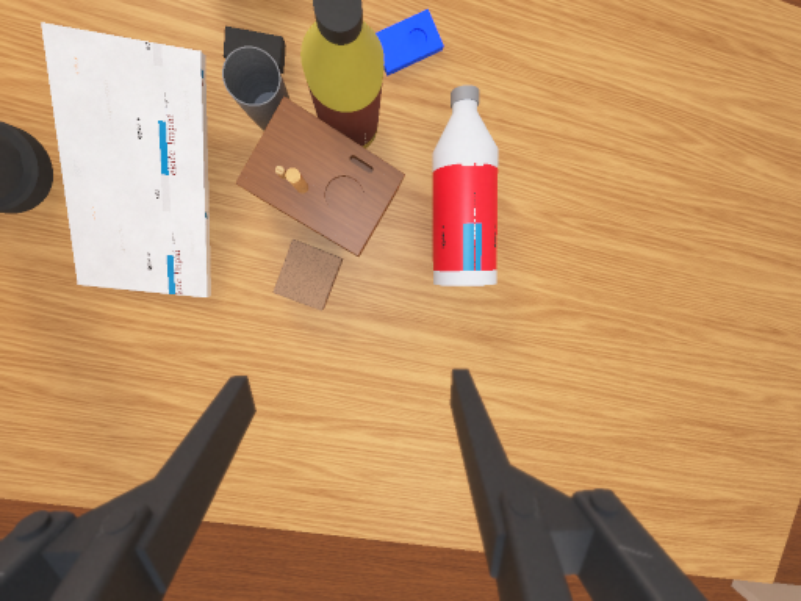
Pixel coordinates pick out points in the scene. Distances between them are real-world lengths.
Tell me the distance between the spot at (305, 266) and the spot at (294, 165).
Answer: ~10.3 cm.
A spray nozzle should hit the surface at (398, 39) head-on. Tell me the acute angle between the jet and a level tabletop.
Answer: ~90 deg.
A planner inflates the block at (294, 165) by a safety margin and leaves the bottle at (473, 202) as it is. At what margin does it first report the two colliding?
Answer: ~3.5 cm.
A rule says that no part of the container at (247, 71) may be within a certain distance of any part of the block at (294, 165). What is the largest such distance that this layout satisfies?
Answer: ~0.6 cm.
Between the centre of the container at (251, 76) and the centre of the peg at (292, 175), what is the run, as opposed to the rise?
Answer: ~10.2 cm.
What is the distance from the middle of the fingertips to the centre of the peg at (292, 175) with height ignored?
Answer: ~12.1 cm.
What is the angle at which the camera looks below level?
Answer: ~81 deg.
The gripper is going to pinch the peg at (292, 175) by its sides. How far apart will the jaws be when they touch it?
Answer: ~1.2 cm.
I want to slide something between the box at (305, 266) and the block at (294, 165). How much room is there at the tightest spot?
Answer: ~1.0 cm.
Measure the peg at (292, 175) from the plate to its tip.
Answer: ~4.3 cm.
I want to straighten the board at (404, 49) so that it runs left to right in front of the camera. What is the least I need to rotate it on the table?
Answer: ~26 deg.
